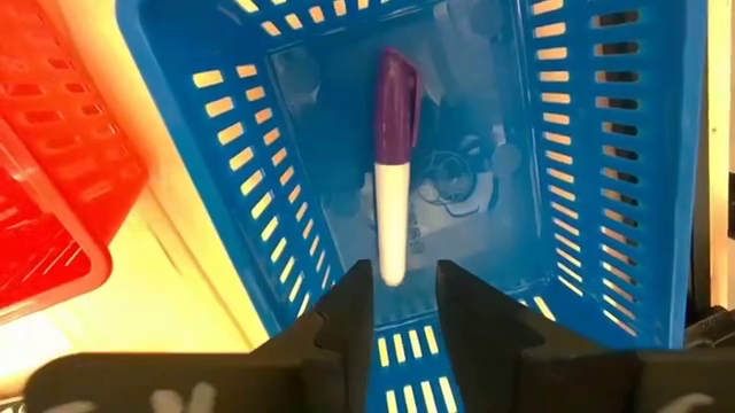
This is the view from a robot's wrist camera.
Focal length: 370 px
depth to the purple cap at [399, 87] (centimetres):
12
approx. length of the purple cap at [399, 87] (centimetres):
4
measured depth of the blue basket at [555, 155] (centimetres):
13
